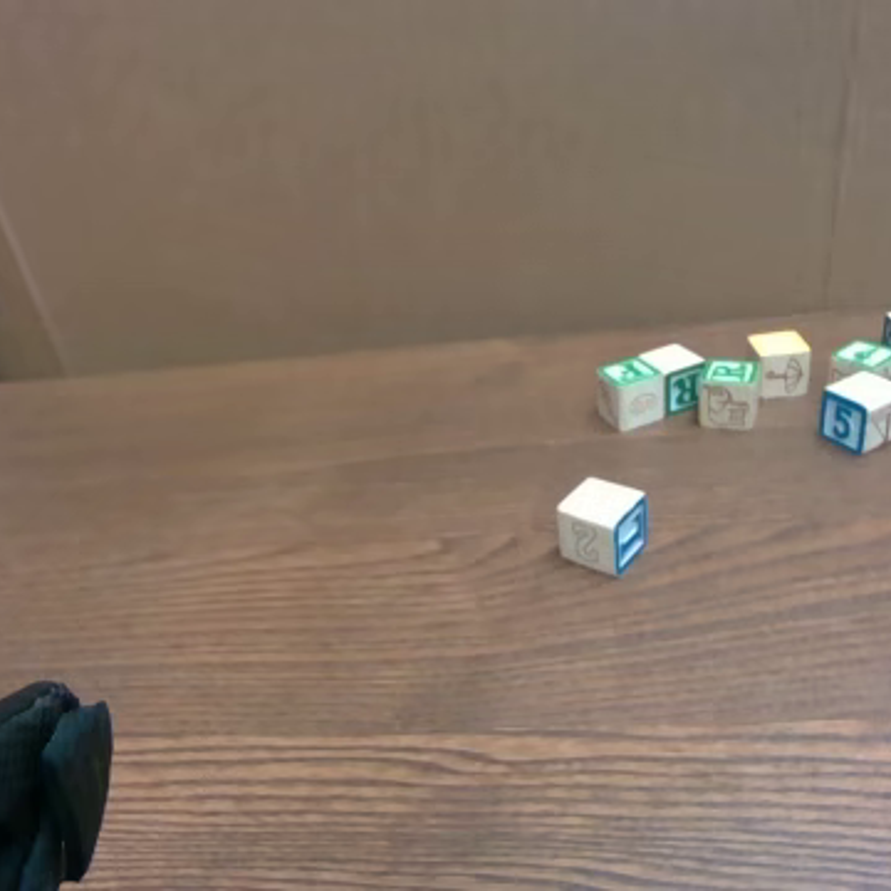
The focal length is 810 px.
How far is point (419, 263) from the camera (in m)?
0.616
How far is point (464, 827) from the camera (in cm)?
26.7
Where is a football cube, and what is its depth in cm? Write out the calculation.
Position in the image: (862, 399)
Endpoints: (853, 450), (873, 373)
Size in the image = √((873 − 853)² + (450 − 373)²) = 80 px
Actual size ≈ 4.2 cm
Depth = focal length × actual size ÷ size in the image = 810 × 4.2 ÷ 80 = 42.5 cm
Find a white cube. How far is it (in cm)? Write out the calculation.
Position in the image: (605, 520)
Endpoints: (559, 511), (648, 540)
Size in the image = √((648 − 559)² + (540 − 511)²) = 94 px
Actual size ≈ 4.4 cm
Depth = focal length × actual size ÷ size in the image = 810 × 4.4 ÷ 94 = 37.9 cm
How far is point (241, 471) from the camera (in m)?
0.496
